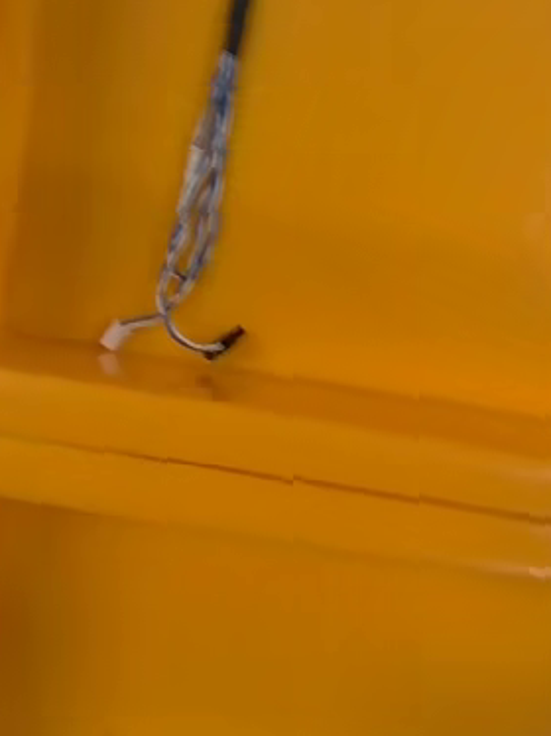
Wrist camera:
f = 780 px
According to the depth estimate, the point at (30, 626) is 243 mm from the camera.
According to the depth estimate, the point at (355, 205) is 241 mm from the camera.
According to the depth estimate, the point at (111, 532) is 242 mm from the camera.
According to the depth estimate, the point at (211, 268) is 240 mm from the camera.
